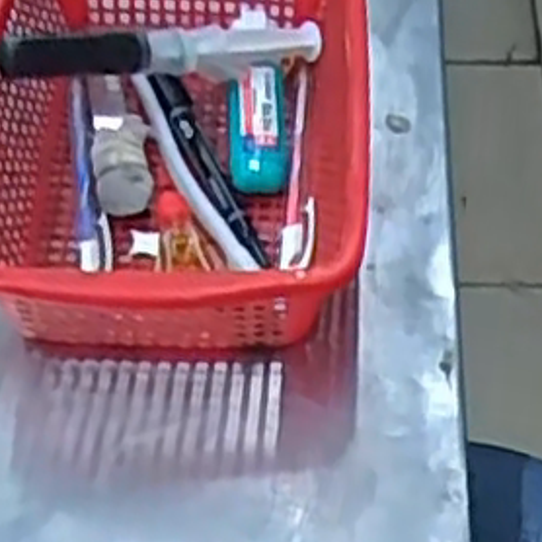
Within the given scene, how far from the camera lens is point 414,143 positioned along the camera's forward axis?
54.0 cm

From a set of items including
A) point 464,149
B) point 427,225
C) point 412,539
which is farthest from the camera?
point 464,149

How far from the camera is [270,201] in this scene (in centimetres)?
51.1

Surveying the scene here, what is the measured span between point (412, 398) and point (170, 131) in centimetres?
15.8

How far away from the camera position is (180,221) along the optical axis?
1.612 ft

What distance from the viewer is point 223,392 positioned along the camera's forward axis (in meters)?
0.457

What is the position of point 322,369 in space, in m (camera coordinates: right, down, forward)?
(0.020, 0.037, 0.463)

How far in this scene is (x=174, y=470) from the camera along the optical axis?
1.444 feet

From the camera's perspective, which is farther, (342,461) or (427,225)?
(427,225)

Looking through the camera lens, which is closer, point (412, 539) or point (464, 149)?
point (412, 539)

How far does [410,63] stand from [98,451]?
24.1cm

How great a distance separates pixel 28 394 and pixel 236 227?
106 mm

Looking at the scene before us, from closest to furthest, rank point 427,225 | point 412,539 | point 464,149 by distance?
point 412,539
point 427,225
point 464,149

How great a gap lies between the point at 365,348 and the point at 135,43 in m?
0.153

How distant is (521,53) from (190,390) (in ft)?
4.437

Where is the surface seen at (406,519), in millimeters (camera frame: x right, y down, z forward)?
(47, 87, 424)

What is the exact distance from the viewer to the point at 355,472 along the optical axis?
1.424 ft

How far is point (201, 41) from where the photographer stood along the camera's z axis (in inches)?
20.06

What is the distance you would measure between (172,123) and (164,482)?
164 mm

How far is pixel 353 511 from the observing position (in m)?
0.426

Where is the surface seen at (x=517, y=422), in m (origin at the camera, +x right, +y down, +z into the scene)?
(0.277, 0.170, 1.364)

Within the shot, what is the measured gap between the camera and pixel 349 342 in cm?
47.0

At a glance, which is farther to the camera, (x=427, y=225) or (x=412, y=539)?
(x=427, y=225)
